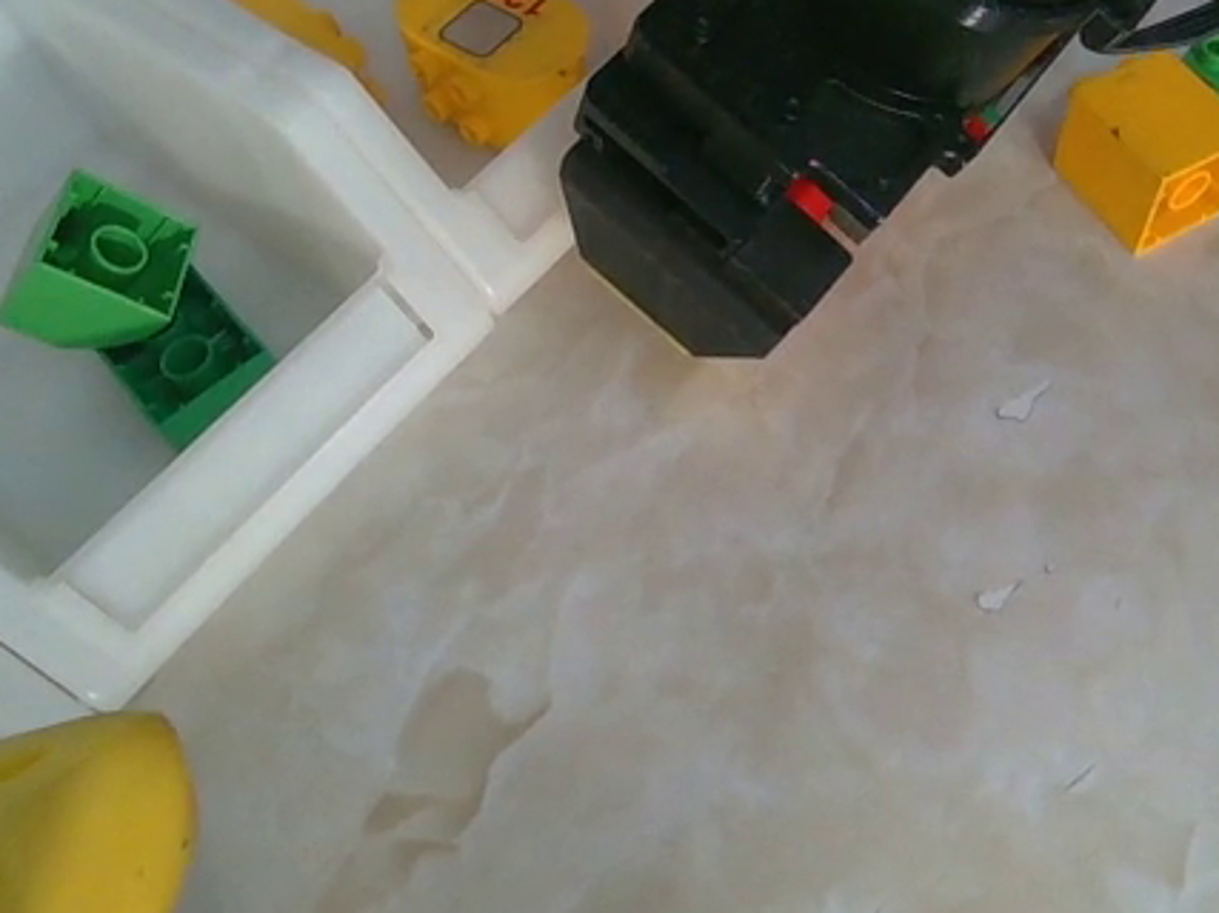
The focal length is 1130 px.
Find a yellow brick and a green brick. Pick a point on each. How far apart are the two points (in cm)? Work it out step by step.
Yellow brick: pixel (1157, 149), depth ~ 28.8 cm
Green brick: pixel (192, 369), depth ~ 28.6 cm
Difference across the image ~ 25.3 cm
Depth difference = 28.8 - 28.6 = 0.2 cm
Straight-line distance = sqrt(difference across the image**2 + depth difference**2) = sqrt(25.3**2 + 0.2**2) = 25.3 cm
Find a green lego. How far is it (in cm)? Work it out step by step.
Position in the image: (98, 283)
Edges: (68, 347), (140, 202)
Span in pixels = sqrt((140 - 68)**2 + (347 - 202)**2) = 162 px
Actual span ~ 4.0 cm
Depth = focal length * actual span / span in pixels = 1130 * 4.0 / 162 = 27.9 cm
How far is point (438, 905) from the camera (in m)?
0.232
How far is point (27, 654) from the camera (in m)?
0.218
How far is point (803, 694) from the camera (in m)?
0.251
